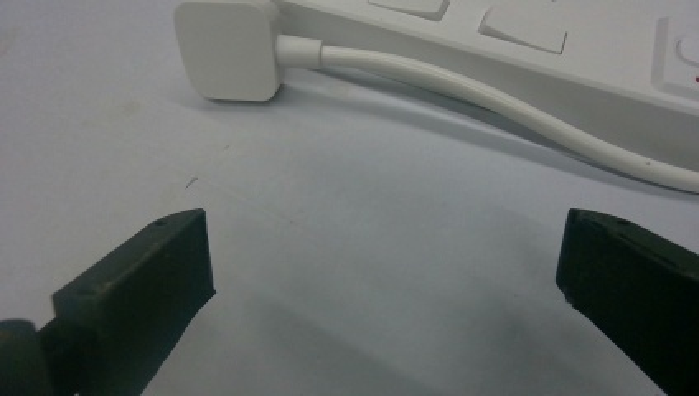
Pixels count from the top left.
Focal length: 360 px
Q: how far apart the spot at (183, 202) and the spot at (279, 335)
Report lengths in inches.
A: About 2.3 in.
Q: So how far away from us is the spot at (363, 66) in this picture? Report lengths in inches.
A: About 5.3 in.
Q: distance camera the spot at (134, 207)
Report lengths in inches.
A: About 5.0 in.
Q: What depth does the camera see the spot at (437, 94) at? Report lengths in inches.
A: About 5.8 in.
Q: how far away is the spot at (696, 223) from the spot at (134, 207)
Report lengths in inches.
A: About 7.6 in.
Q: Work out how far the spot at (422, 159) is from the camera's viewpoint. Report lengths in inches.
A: About 5.3 in.
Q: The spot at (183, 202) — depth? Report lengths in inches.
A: About 5.0 in.
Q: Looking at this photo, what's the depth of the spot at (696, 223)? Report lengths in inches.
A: About 4.7 in.
